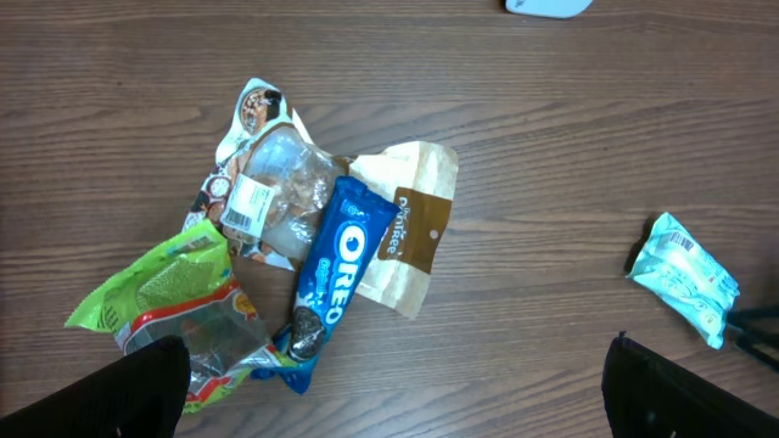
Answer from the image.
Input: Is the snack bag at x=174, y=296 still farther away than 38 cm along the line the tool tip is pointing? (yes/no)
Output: no
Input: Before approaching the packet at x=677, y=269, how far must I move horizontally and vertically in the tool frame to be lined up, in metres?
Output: right by 0.29 m, down by 0.15 m
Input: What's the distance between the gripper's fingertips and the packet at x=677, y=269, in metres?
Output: 0.42 m
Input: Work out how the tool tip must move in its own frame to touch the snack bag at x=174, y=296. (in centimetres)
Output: left by 17 cm, down by 12 cm, forward by 18 cm
